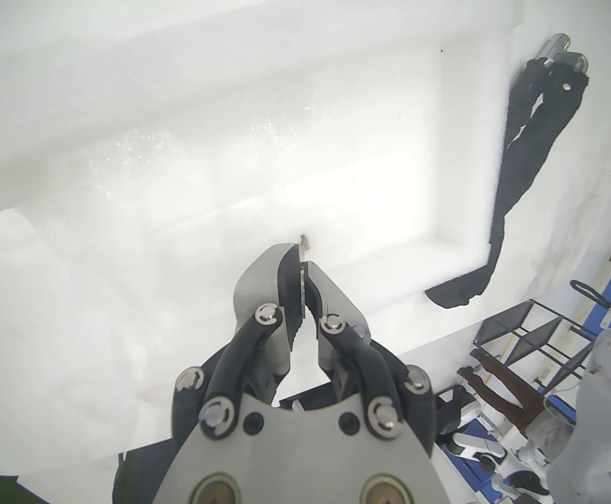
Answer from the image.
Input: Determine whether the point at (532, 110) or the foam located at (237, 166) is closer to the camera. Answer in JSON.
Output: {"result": "foam located at (237, 166)"}
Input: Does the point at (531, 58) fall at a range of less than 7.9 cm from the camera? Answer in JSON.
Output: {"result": false}
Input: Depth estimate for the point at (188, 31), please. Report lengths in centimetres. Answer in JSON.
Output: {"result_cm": 10.2}
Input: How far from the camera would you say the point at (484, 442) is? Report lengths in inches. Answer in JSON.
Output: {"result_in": 83.1}
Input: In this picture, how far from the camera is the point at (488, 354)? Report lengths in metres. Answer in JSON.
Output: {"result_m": 2.048}
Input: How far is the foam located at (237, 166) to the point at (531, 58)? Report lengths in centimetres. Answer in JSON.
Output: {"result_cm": 28.9}
